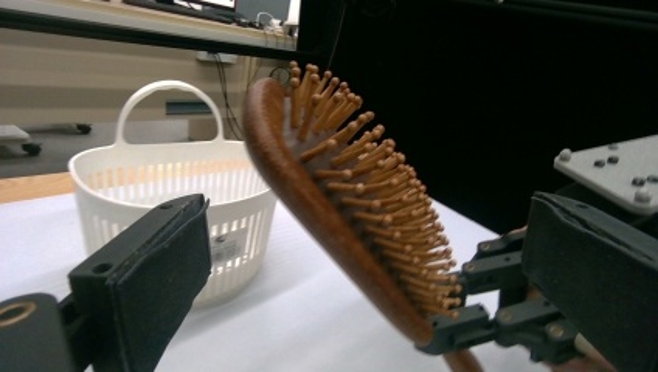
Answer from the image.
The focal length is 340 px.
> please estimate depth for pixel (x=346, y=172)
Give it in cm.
Roughly 11.2 cm.
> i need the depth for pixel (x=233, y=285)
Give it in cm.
Roughly 29.2 cm.
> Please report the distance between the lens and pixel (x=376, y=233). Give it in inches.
Roughly 4.6 in.
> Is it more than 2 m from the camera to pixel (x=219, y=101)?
No.
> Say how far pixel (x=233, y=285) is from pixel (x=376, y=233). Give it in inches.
Roughly 8.4 in.
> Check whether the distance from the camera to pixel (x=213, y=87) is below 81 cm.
No.
